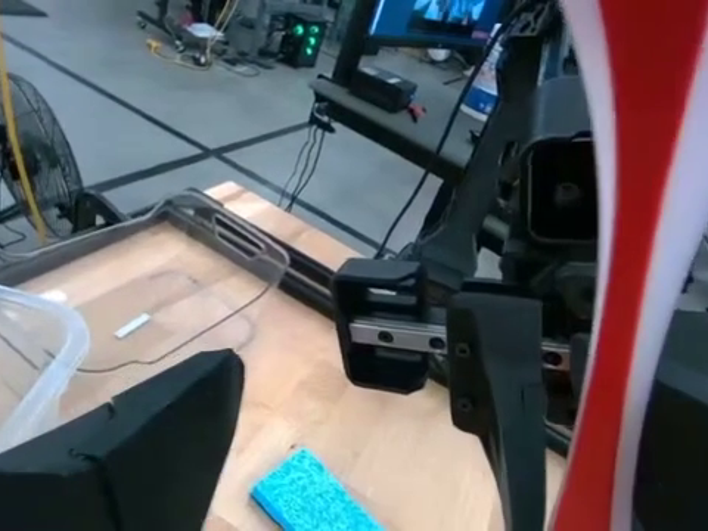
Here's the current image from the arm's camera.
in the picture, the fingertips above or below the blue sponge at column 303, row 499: Above.
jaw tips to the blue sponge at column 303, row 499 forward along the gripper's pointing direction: 0.217 m.
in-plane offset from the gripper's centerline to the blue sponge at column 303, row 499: Left 0.057 m / down 0.265 m.
